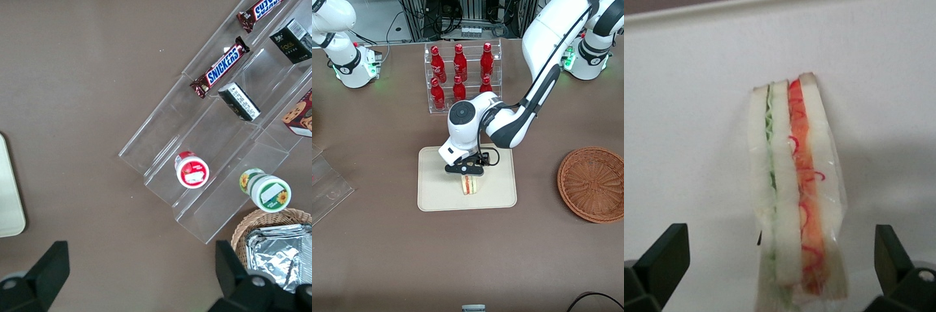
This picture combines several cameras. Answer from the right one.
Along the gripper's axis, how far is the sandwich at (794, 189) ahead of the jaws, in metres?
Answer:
The sandwich at (794, 189) is 0.01 metres ahead.
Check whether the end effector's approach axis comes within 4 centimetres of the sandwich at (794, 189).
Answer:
Yes
